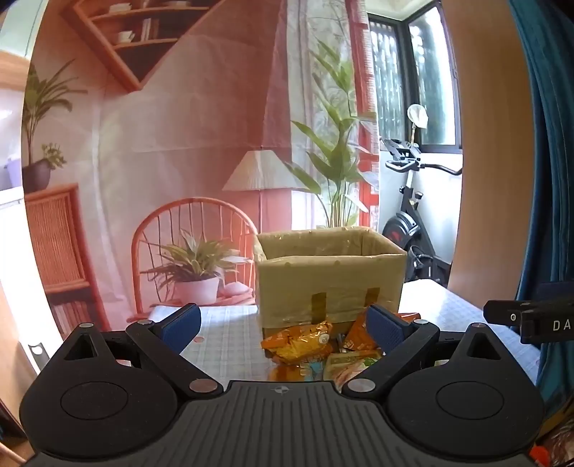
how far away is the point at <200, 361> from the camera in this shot About 0.52m from the camera.
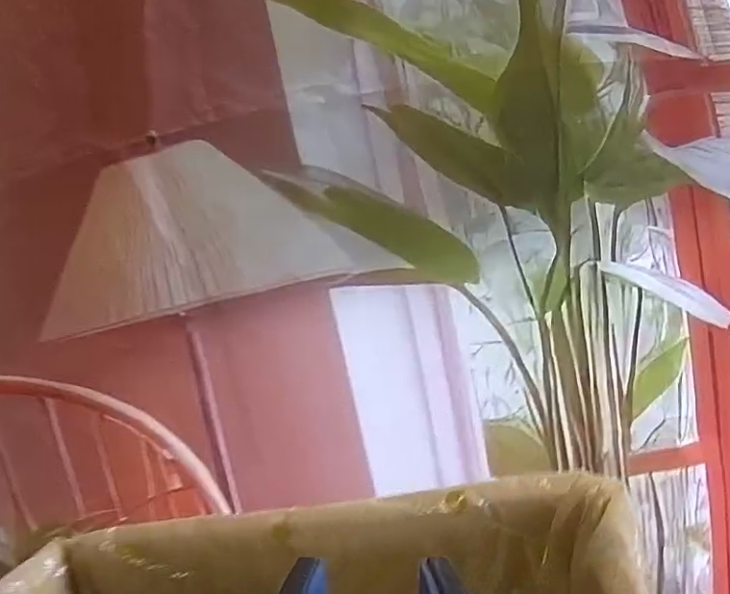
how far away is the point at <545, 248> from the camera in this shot About 0.53m from the camera.
